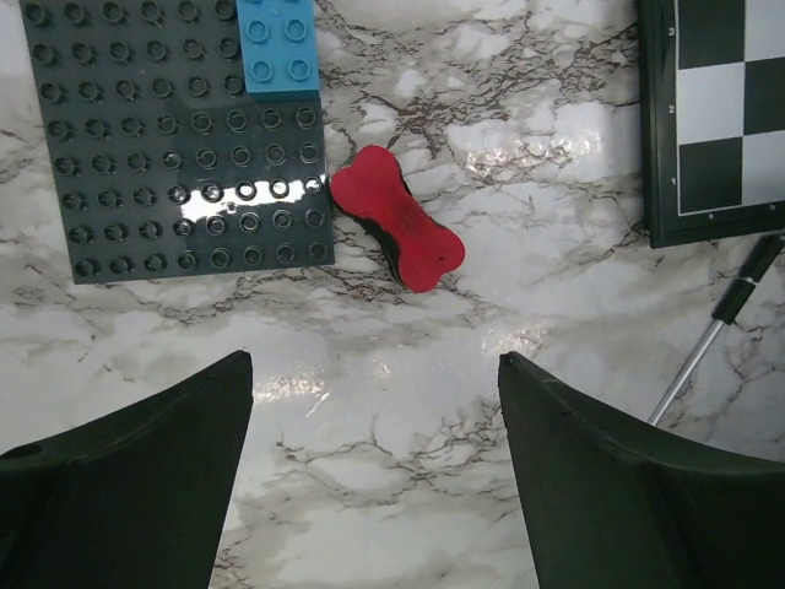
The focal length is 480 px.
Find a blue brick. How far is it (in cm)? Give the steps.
Location: (280, 47)
Edges: (242, 50), (315, 44)
Apparent span = √((315 - 242)² + (50 - 44)²) = 73 px
True span ≈ 3.1 cm
Depth = focal length × true span / apparent span = 480 × 3.1 / 73 = 20.4 cm
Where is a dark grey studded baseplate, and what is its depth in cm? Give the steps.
Location: (185, 136)
Edges: (48, 143), (321, 120)
Apparent span = √((321 - 48)² + (143 - 120)²) = 274 px
True span ≈ 12.7 cm
Depth = focal length × true span / apparent span = 480 × 12.7 / 274 = 22.2 cm
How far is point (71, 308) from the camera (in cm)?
24.5
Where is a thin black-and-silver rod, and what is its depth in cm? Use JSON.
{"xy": [736, 296], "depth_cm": 27.6}
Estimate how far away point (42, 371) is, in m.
0.249
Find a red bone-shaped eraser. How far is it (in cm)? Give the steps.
Location: (399, 234)
Edges: (351, 164), (443, 274)
Apparent span = √((443 - 351)² + (274 - 164)²) = 143 px
True span ≈ 7.1 cm
Depth = focal length × true span / apparent span = 480 × 7.1 / 143 = 23.8 cm
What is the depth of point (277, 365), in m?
0.262
